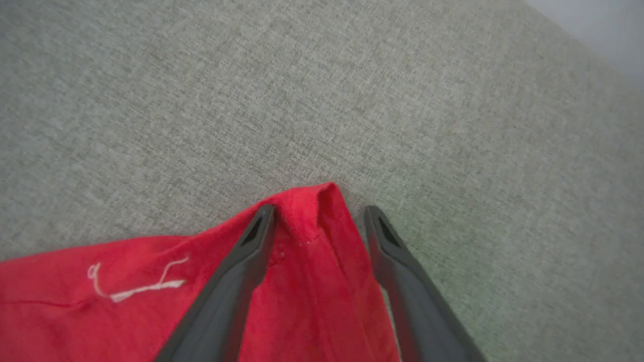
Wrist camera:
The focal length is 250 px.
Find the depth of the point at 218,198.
10.5 cm

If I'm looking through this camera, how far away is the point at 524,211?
12.3 cm

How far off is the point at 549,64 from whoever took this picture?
13.8 cm

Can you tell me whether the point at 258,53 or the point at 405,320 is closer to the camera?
the point at 405,320

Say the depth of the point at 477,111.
12.6 cm

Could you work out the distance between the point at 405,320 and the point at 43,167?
14.6 cm

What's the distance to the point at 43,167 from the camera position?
9.7 cm

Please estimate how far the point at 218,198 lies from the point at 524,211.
14.7 cm

